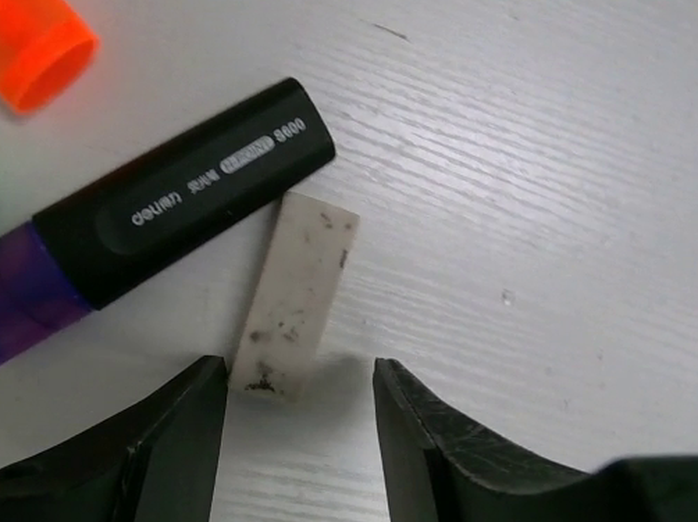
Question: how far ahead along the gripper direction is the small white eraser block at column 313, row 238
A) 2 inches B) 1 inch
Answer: B

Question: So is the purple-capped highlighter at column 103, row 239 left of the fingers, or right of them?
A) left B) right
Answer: A

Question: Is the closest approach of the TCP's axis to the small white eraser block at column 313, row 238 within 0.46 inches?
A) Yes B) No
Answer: B

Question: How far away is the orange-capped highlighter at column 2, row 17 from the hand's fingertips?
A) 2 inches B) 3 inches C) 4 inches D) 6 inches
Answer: C

